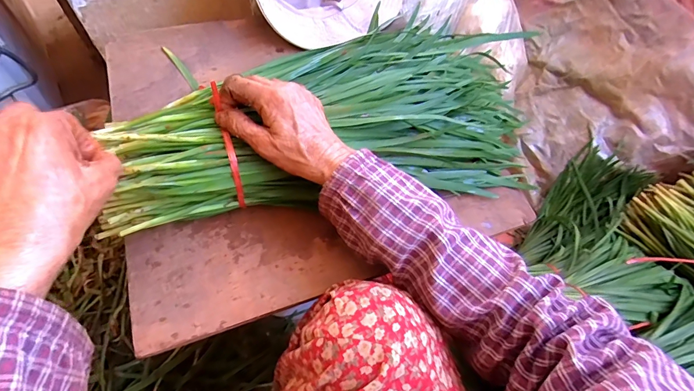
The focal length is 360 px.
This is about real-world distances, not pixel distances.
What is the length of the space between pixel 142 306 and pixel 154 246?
0.191 feet

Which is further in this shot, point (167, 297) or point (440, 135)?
point (440, 135)

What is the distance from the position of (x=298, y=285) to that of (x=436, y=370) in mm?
149

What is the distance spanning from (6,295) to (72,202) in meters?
0.060

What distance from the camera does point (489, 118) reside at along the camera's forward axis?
0.500 m

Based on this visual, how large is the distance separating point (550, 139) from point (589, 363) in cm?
74.1

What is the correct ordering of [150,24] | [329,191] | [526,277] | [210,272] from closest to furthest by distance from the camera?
[526,277] < [329,191] < [210,272] < [150,24]

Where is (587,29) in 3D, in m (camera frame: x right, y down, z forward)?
(0.603, -0.415, 0.909)

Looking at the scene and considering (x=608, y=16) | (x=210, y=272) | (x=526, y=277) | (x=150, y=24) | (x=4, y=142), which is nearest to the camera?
(x=4, y=142)

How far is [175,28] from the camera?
0.526 meters

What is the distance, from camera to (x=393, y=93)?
1.351 ft

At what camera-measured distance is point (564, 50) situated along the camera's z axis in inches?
35.86

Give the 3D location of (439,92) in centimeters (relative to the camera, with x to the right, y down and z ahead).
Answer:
(10.9, -12.0, 42.5)

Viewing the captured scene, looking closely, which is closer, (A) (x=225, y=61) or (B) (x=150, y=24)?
(A) (x=225, y=61)

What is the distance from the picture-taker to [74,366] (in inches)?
8.51

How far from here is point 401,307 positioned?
0.280 metres

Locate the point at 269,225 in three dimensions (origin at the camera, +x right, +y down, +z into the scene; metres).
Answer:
(-0.081, 0.032, 0.384)

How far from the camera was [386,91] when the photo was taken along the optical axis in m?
0.410

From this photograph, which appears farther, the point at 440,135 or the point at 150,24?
the point at 150,24

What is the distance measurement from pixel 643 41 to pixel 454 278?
38.34 inches

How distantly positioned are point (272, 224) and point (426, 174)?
0.179 m

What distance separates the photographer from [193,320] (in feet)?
1.080

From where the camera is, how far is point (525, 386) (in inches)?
10.11
